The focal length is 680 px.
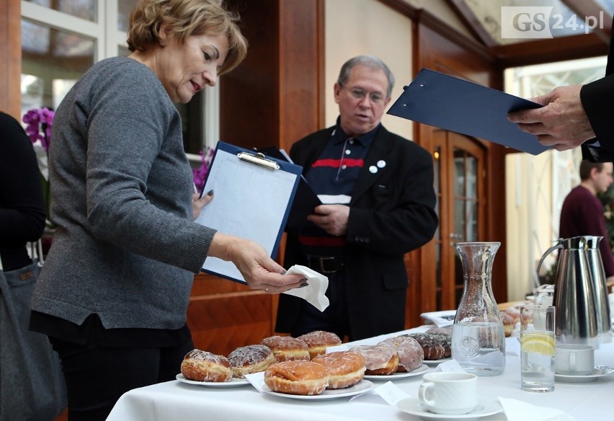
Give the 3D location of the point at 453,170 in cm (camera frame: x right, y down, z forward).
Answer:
(138, -38, 640)

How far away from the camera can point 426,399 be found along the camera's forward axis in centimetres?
92

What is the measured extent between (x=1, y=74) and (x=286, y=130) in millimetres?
1791

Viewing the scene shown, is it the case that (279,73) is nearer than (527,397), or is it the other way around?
(527,397)

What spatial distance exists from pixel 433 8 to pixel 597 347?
511 centimetres

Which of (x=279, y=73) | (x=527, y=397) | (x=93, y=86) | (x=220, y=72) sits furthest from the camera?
(x=279, y=73)

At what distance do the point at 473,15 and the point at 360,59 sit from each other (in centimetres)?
454

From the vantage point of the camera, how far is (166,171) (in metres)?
1.38

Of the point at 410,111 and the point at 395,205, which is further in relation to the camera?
the point at 395,205

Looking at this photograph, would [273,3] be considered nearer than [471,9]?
Yes

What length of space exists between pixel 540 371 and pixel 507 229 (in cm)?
697

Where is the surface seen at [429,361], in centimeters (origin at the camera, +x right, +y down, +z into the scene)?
(24, 29, 131)

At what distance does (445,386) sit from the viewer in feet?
2.99

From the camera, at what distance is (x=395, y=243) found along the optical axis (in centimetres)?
227

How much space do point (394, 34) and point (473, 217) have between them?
93.4 inches

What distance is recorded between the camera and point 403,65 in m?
5.57

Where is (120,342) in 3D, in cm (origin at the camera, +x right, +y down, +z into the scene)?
(-35, 25, 128)

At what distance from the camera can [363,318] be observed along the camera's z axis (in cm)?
225

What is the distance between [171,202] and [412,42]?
4669 millimetres

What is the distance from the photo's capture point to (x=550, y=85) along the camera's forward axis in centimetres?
913

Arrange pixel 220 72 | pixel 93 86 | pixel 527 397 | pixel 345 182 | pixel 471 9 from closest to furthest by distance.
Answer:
pixel 527 397, pixel 93 86, pixel 220 72, pixel 345 182, pixel 471 9

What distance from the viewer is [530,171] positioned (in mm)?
9227

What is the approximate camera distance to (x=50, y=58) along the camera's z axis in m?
3.13
